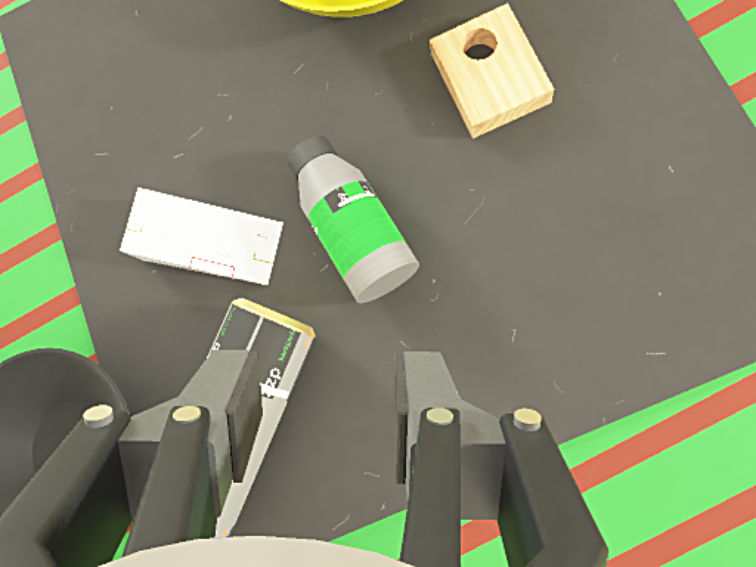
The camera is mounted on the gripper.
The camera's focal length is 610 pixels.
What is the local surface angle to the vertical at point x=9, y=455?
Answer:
47°
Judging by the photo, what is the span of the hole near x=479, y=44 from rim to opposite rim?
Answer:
22 mm
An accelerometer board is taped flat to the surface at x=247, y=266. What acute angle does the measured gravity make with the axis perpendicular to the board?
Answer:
17°
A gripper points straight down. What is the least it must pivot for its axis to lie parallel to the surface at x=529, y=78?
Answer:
90°
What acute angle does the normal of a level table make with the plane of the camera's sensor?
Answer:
76°
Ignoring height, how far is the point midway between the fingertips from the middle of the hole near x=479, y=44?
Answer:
221 mm
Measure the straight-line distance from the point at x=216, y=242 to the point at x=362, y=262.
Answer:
110 mm
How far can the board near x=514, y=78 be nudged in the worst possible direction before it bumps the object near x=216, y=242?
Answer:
135 mm
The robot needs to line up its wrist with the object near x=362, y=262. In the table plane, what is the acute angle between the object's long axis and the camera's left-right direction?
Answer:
59°
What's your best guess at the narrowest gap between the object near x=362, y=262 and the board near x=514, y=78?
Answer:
73 mm
